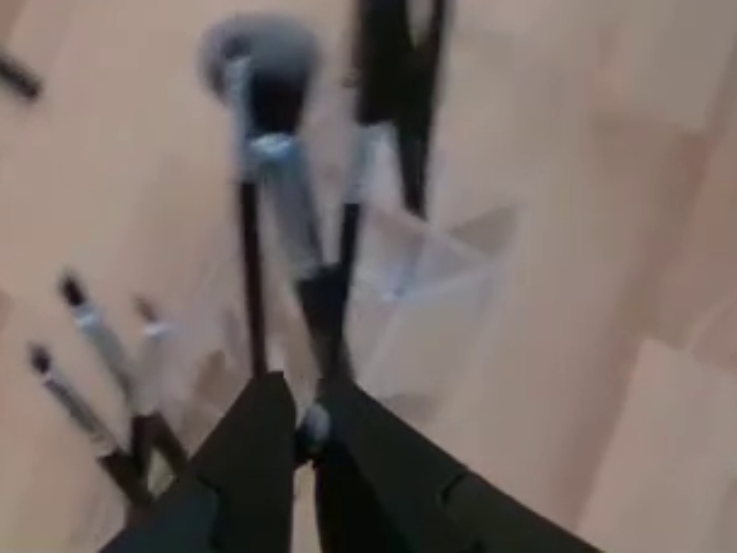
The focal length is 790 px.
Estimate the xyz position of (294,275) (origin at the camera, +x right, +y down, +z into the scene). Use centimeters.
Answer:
(-2.0, 0.0, 21.0)

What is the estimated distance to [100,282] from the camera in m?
0.255

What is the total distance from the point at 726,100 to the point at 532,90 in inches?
2.98

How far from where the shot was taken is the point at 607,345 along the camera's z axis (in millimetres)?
296

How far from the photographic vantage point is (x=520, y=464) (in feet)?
0.927

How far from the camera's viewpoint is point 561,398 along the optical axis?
0.949 feet

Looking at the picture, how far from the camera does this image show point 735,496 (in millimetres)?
300

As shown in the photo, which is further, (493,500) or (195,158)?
(195,158)

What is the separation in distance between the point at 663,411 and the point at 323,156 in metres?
0.150

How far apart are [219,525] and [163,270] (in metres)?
0.207

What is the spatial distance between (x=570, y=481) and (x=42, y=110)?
224 mm

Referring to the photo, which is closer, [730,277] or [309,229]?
[309,229]

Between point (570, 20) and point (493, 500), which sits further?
point (570, 20)

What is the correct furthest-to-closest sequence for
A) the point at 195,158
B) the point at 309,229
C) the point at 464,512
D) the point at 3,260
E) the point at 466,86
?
the point at 466,86 > the point at 195,158 > the point at 3,260 > the point at 309,229 > the point at 464,512

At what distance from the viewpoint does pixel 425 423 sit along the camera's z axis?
0.907ft

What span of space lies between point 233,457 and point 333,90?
0.223 m

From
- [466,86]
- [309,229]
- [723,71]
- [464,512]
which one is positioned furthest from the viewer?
[723,71]

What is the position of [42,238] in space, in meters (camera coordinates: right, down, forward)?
(-0.110, -0.013, 0.252)

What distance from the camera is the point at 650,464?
0.294m

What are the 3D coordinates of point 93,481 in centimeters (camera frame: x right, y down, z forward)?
(-9.0, 6.7, 24.7)

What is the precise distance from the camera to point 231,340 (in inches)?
10.37

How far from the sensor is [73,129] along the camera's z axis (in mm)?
259

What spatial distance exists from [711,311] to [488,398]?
9.0 cm
